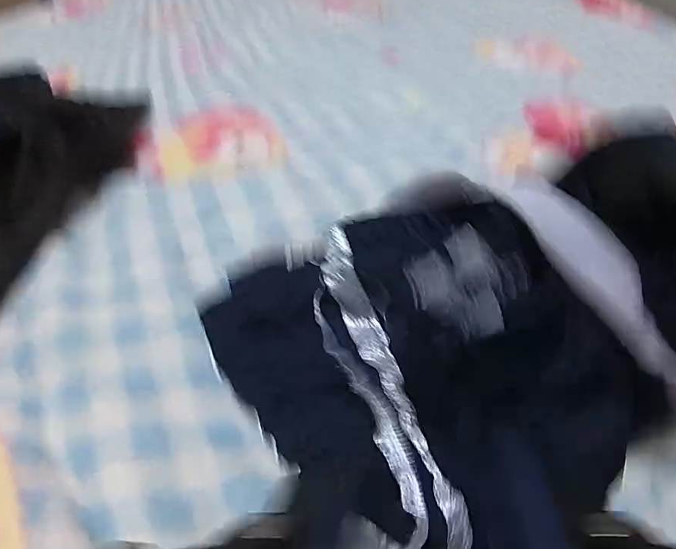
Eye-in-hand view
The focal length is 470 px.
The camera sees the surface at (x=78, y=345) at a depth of 19 centimetres.
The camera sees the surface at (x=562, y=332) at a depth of 15 centimetres.
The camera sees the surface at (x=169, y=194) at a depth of 29 centimetres.
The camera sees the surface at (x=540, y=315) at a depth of 15 centimetres.
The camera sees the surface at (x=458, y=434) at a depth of 14 centimetres.
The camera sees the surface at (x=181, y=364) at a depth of 19 centimetres.
